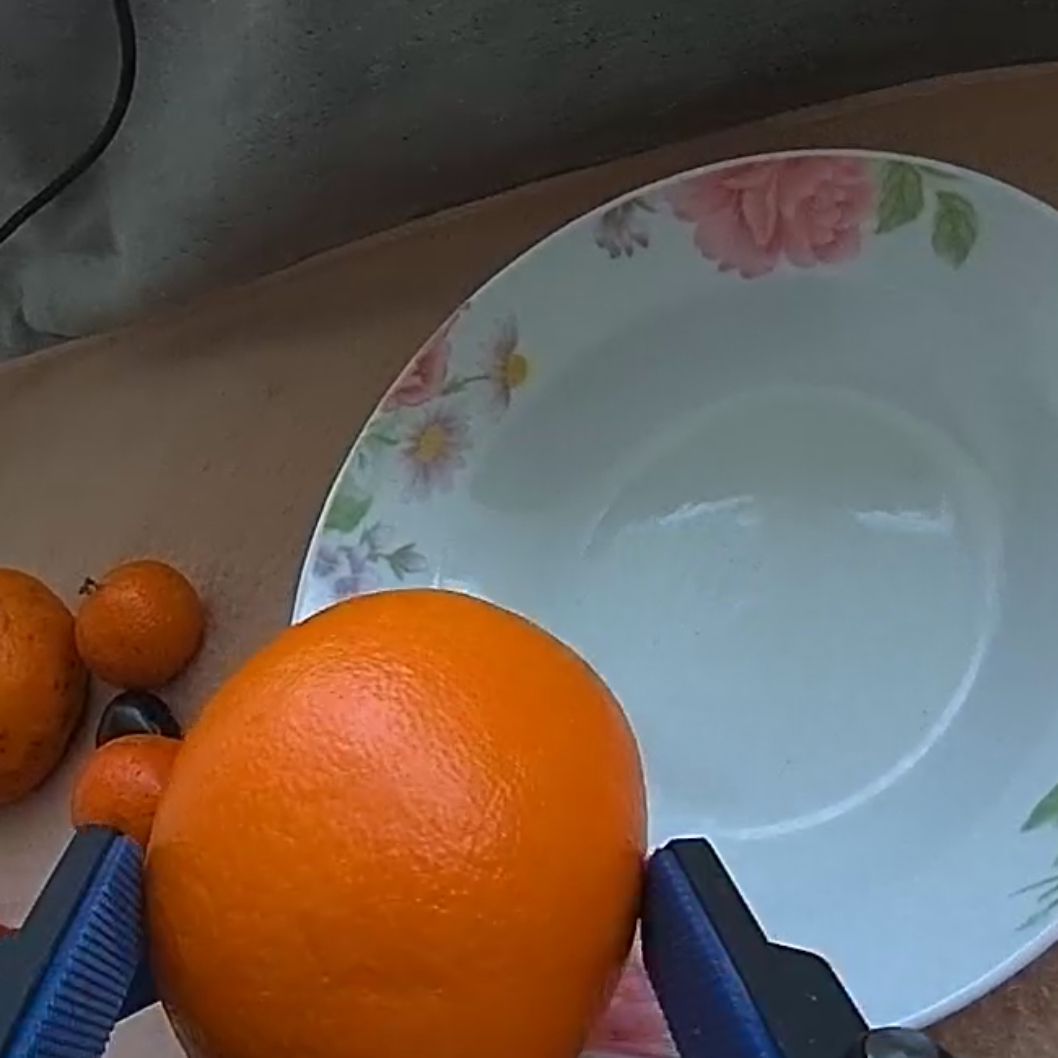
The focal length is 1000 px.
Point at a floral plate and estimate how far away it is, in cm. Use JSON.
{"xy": [850, 459], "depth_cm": 17.6}
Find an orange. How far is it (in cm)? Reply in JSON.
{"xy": [397, 842], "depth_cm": 10.0}
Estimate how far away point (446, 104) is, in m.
0.223
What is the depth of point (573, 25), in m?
0.195
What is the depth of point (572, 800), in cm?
10.8
